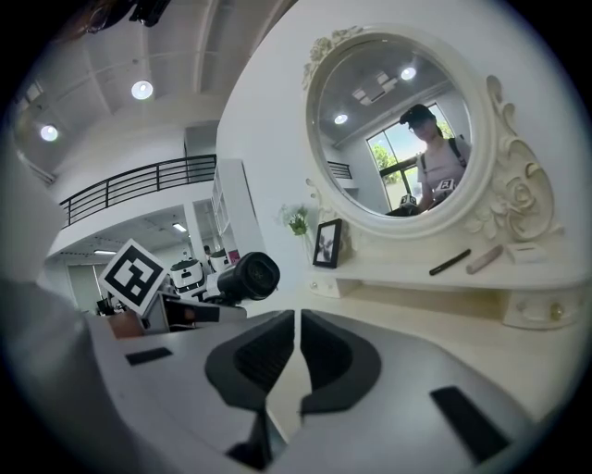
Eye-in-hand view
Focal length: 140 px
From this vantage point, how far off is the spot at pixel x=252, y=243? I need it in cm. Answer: about 128.3 cm
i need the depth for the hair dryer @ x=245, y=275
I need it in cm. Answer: about 17.4 cm
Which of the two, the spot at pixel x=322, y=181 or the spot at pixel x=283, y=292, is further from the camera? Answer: the spot at pixel x=283, y=292
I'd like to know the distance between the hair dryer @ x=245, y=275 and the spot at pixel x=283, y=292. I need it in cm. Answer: about 43.5 cm
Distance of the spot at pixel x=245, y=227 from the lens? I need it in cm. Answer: about 126.6 cm
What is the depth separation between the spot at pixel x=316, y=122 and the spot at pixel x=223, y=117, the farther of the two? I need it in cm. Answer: about 133.9 cm
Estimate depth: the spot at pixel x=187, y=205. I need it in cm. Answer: about 261.5 cm
